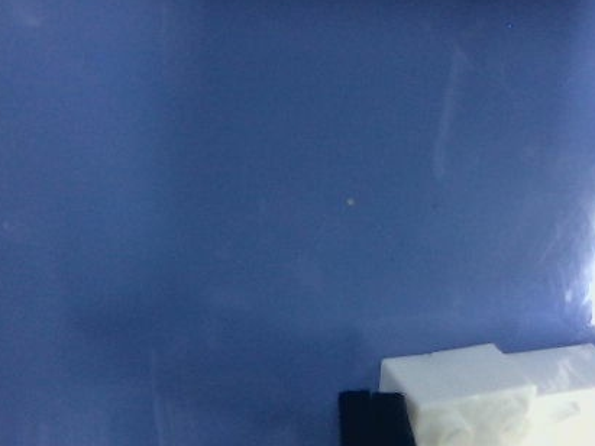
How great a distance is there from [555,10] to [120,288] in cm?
11.2

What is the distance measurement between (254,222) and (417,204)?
39mm

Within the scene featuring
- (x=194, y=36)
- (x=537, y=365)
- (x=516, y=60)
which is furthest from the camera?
(x=537, y=365)

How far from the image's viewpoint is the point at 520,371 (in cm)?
16.2

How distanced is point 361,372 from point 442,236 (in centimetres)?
3.9

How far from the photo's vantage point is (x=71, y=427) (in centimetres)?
14.8

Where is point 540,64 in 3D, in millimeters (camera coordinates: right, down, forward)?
(56, -36, 151)

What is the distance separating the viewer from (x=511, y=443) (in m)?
0.160

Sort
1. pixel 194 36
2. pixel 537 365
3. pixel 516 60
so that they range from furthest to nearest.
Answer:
pixel 537 365 → pixel 516 60 → pixel 194 36

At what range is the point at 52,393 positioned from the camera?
144 millimetres

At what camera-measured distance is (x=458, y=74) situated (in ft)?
0.477

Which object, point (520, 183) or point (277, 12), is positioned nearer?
point (277, 12)

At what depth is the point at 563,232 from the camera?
6.72 inches

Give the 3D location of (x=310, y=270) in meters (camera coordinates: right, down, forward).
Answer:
(0.003, 0.011, 0.152)

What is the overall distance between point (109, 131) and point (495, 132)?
0.281 ft

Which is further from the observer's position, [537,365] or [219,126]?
[537,365]

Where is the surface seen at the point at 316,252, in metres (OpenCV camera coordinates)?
(0.004, 0.007, 0.151)

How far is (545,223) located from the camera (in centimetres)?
16.8

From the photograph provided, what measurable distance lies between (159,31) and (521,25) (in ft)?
0.258

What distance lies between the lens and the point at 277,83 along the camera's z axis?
13.4 centimetres

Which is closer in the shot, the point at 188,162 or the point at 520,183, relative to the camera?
the point at 188,162

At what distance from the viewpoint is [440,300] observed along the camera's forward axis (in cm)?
16.6

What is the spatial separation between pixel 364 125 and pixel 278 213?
0.026 metres
